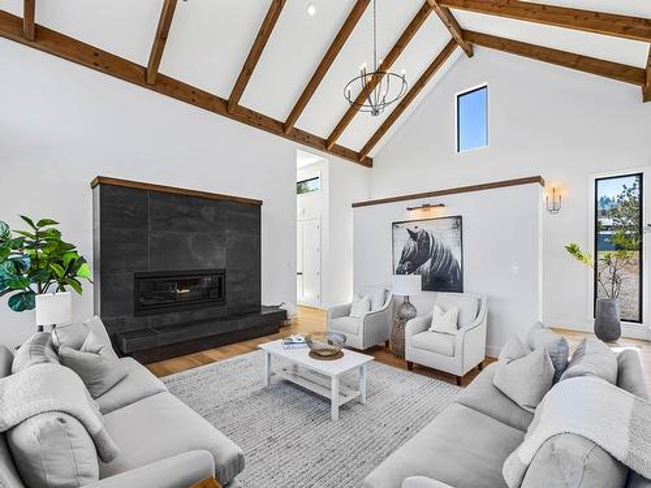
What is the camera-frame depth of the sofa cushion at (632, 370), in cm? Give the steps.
Opposite edges: (631, 348), (647, 399)
True size across the view ≈ 28.2 cm
Apparent size = √((647 − 631)² + (399 − 348)²) = 53 px
Focal length ≈ 330 px
Distance = focal length × true size / apparent size = 330 × 28.2 / 53 = 175.6 cm
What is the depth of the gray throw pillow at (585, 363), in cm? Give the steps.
Opposite edges: (560, 377), (617, 377)
True size across the view ≈ 31.5 cm
Apparent size = 617 − 560 = 57 px
Distance = focal length × true size / apparent size = 330 × 31.5 / 57 = 182.4 cm
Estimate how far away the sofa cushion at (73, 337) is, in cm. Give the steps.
Opposite edges: (51, 332), (89, 332)
True size across the view ≈ 27.5 cm
Apparent size = 89 − 51 = 38 px
Distance = focal length × true size / apparent size = 330 × 27.5 / 38 = 238.8 cm
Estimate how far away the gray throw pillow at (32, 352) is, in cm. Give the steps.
Opposite edges: (11, 366), (57, 355)
True size across the view ≈ 27.9 cm
Apparent size = √((57 − 11)² + (366 − 355)²) = 47 px
Distance = focal length × true size / apparent size = 330 × 27.9 / 47 = 195.9 cm
